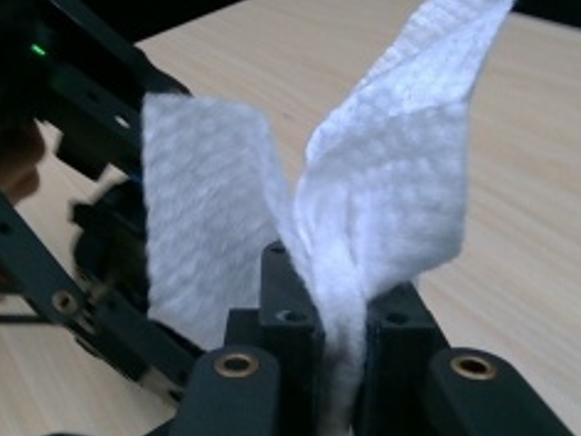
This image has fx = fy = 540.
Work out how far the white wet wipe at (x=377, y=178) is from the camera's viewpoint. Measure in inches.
That's 3.5in.
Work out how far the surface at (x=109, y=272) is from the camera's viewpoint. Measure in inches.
That's 6.4in.
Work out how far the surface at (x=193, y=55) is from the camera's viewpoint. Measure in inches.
That's 20.0in.
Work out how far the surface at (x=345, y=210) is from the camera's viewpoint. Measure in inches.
That's 3.6in.
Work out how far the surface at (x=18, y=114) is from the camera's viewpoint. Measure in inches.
That's 5.9in.
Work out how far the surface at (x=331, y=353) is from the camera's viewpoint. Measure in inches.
That's 3.3in.
